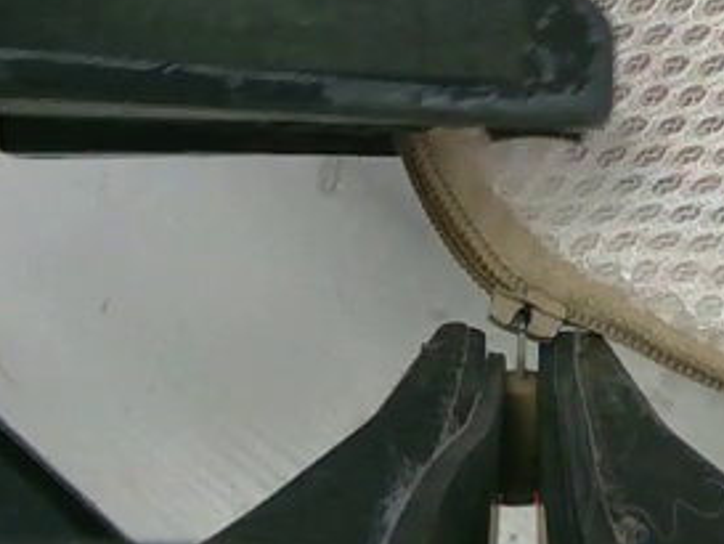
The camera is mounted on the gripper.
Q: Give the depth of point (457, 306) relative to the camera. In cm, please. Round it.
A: 30cm
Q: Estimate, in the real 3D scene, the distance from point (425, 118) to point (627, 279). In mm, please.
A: 34mm
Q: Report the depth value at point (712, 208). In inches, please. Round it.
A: 5in
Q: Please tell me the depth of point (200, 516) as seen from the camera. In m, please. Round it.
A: 0.31m
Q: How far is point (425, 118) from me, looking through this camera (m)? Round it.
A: 0.12m
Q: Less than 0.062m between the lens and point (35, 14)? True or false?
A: false
